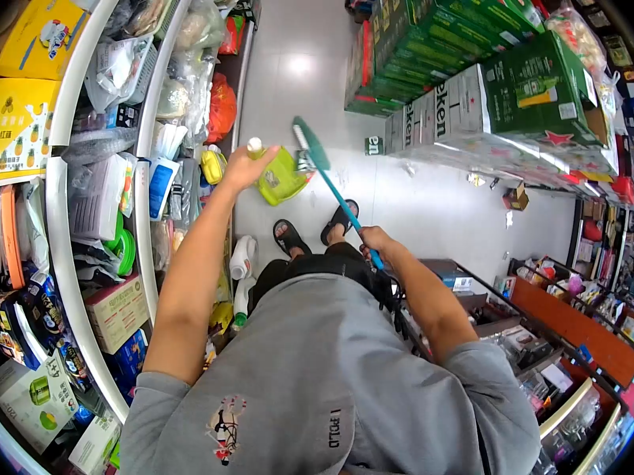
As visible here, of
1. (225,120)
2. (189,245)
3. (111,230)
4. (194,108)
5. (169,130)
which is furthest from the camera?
(225,120)

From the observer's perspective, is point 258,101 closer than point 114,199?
No

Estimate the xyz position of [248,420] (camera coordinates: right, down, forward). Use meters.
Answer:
(-0.056, 0.156, 0.159)

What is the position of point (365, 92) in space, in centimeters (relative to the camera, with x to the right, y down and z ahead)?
(21.7, -63.8, 93.0)

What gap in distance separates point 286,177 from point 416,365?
3.807 feet

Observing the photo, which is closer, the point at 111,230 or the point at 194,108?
the point at 111,230

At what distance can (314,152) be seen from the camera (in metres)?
1.24

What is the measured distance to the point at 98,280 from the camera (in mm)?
362

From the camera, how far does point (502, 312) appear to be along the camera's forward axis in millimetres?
979

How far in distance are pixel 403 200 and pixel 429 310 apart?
1143 mm

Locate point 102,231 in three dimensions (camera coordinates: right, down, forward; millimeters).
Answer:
(-444, -12, 364)

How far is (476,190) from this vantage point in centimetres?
144.9

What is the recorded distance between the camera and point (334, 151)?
1283mm

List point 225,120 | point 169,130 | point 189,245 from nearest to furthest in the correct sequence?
point 189,245 < point 169,130 < point 225,120

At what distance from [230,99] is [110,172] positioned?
713 millimetres

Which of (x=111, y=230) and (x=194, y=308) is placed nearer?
(x=194, y=308)

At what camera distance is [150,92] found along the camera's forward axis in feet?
1.35

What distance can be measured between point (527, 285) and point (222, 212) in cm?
230.9

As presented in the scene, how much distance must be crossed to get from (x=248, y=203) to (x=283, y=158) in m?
0.30

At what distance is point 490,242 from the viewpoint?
5.216 feet

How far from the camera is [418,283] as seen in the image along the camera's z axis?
1.361ft

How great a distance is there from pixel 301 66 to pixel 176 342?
1.40 meters

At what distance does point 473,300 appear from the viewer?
113.2 centimetres
